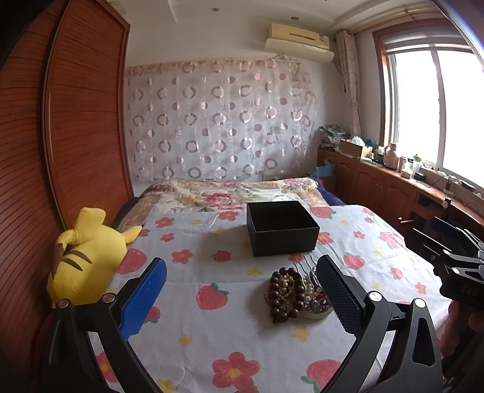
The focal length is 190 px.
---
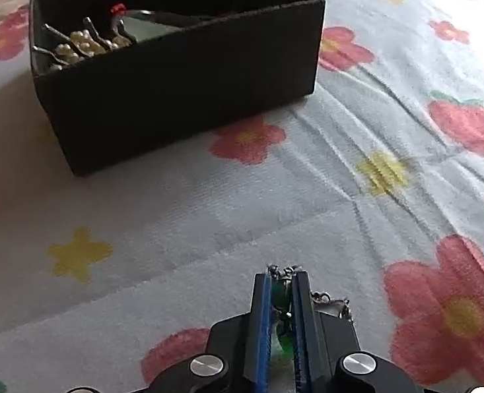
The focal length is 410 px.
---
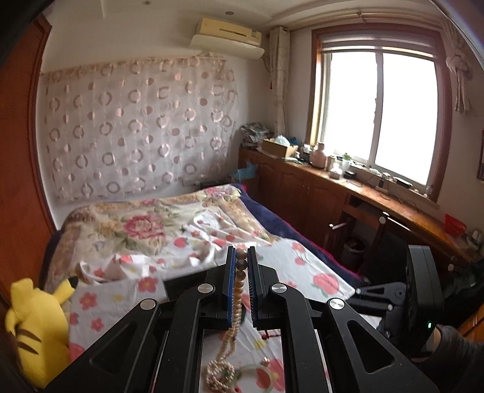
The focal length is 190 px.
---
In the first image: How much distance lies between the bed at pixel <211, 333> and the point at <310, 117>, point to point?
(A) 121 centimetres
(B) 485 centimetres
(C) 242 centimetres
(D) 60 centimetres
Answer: C
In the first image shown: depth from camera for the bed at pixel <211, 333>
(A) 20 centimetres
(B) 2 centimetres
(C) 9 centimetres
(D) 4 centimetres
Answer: A
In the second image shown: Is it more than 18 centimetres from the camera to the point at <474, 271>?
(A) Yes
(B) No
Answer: B
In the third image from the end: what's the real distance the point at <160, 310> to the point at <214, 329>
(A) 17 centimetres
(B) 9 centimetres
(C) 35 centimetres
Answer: B
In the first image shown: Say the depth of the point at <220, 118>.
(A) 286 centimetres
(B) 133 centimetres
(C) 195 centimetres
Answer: C
